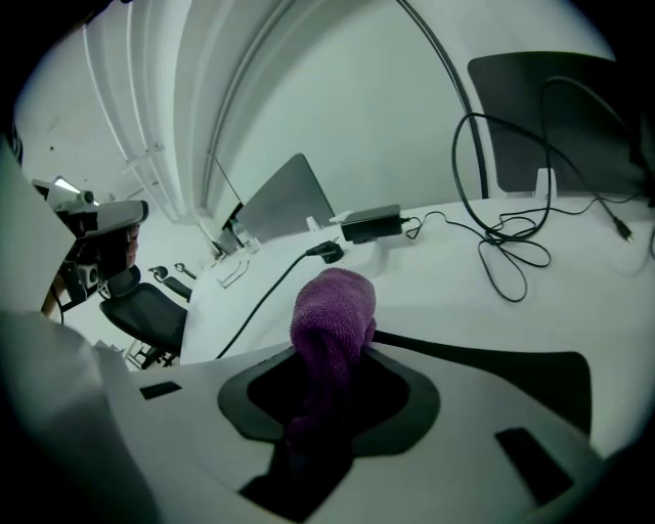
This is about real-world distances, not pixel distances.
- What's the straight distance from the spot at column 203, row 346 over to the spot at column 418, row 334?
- approximately 42.7 centimeters
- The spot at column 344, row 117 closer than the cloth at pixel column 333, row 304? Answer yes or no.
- no
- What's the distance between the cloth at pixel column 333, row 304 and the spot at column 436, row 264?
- approximately 16.2 centimeters
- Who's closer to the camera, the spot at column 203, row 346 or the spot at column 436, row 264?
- the spot at column 436, row 264
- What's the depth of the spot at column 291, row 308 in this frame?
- approximately 24.1 centimeters
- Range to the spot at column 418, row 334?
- approximately 12.4 centimeters
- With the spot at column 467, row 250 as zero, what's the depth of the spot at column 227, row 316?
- approximately 17.2 centimeters
